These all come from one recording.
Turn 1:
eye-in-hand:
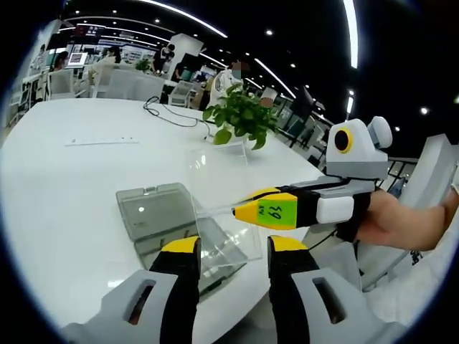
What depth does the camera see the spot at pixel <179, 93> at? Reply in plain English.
About 244.5 cm from the camera.
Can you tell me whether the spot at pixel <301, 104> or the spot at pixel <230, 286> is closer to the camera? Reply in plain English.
That would be the spot at pixel <230, 286>.
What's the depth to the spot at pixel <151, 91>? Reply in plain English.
That's 90.7 cm.
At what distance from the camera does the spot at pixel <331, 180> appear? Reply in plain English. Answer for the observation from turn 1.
14.1 cm or so.
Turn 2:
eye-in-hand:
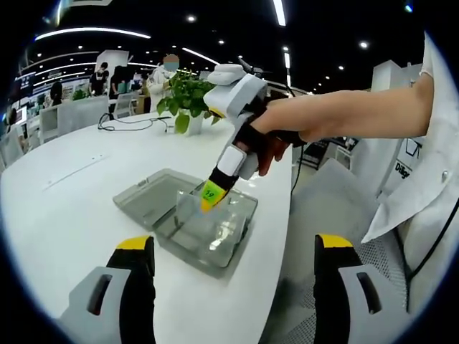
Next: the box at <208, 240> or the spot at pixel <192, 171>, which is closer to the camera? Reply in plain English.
The closer one is the box at <208, 240>.
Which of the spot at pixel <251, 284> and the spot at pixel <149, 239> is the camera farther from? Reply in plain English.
It would be the spot at pixel <251, 284>.
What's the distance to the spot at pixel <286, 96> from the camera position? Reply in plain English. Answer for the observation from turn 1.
I'd say 488.5 cm.
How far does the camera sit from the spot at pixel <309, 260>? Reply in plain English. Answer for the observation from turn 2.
Somewhere near 19.7 cm.
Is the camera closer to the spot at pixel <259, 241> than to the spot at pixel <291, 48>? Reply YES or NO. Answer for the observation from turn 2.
YES
